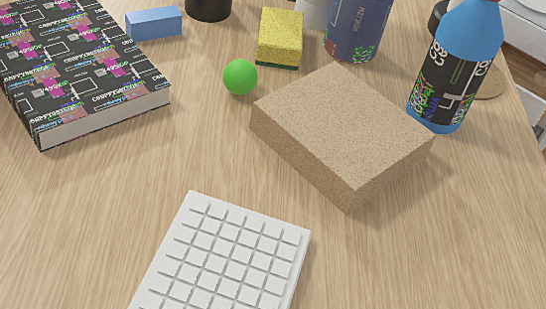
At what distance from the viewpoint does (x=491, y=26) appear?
2.140ft

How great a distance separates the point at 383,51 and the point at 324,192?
0.28 m

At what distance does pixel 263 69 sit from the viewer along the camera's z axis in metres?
0.79

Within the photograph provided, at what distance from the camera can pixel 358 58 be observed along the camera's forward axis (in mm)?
810

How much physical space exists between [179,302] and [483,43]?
40.8cm

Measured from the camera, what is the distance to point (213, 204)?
23.91 inches

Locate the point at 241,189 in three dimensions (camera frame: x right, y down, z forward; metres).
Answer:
(-0.033, 0.037, 0.648)

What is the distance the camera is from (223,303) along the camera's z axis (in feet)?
1.76

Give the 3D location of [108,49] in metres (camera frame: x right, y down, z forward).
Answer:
(-0.198, -0.127, 0.725)

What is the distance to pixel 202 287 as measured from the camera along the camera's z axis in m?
0.55

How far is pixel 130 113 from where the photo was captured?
0.69m

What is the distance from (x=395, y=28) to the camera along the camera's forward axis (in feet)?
2.93

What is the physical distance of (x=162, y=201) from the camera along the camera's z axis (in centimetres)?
62.1

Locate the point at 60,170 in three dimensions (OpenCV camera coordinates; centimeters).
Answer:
(-22.2, 1.7, 62.8)
